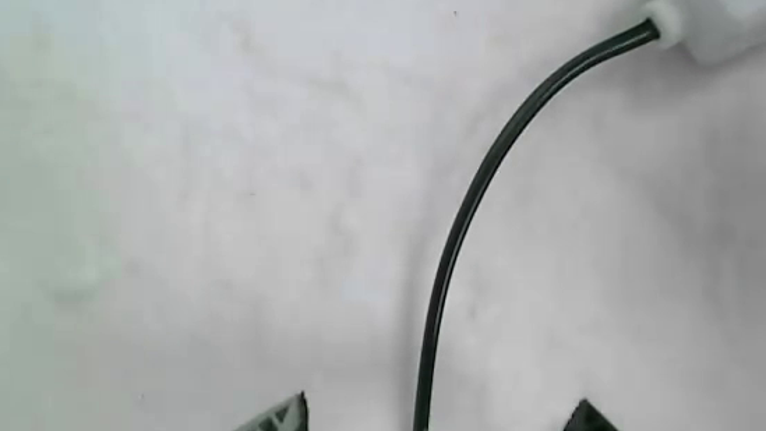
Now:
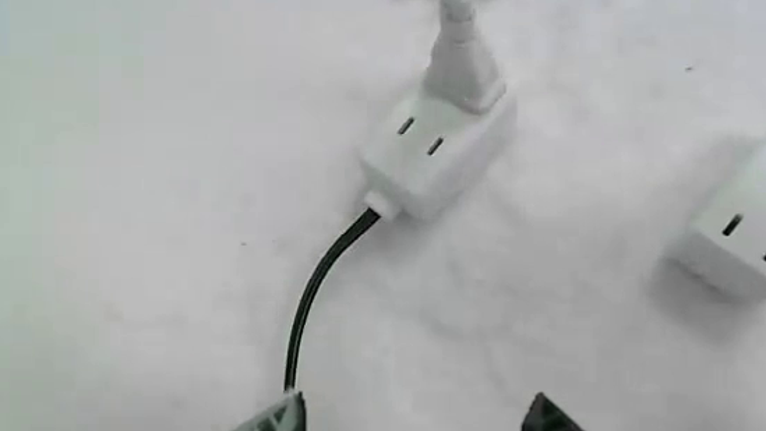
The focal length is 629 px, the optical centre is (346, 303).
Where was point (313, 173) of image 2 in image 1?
out of view
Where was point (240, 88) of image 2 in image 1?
out of view
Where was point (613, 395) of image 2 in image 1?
out of view
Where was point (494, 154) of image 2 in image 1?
out of view
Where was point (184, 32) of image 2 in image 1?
out of view
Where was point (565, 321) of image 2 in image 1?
out of view
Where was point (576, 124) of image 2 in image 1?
out of view
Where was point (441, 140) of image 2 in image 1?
out of view
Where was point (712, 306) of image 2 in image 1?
out of view
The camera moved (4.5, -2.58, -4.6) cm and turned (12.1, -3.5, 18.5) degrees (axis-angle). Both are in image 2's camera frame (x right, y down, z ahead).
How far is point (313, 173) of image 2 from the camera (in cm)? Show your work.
Same point in image 1: out of view, so can't triangulate
Depth by eye ≈ 21.8 cm
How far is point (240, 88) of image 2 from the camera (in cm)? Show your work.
Same point in image 1: out of view, so can't triangulate
Depth by eye ≈ 23.1 cm
